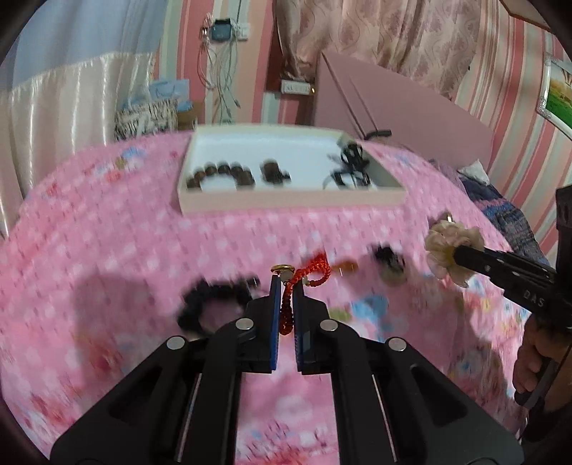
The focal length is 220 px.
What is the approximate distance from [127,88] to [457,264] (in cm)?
109.1

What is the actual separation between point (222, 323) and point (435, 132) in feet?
5.346

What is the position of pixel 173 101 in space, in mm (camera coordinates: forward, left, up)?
(586, 380, 430)

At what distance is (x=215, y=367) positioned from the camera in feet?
0.182

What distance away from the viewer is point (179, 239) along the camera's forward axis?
0.706ft

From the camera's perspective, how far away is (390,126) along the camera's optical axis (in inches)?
41.94

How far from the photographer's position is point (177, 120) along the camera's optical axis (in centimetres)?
69.8

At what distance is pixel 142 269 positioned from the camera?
0.177 m

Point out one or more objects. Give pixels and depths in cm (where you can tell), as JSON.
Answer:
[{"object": "black-corded pendant", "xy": [390, 265], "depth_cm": 21.9}, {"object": "white tray", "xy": [286, 202], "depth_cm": 26.8}, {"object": "black clip", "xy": [352, 159], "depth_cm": 38.0}, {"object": "red cord bracelet", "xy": [286, 308]}, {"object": "black scrunchie", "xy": [211, 296], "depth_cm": 16.7}, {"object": "pink box lid", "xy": [393, 111], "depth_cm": 101.8}]

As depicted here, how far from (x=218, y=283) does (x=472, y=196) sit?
1.567 metres

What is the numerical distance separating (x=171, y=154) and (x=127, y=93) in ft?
2.084

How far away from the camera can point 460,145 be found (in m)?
1.259

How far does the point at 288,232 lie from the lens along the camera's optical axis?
24.9 cm

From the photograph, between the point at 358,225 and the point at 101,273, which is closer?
the point at 101,273

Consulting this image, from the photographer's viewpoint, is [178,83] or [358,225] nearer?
[358,225]

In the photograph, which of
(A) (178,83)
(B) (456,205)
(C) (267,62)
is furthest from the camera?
(C) (267,62)

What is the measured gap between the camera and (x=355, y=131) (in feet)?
3.411

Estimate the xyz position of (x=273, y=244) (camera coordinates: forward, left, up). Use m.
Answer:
(0.232, 0.013, -0.017)
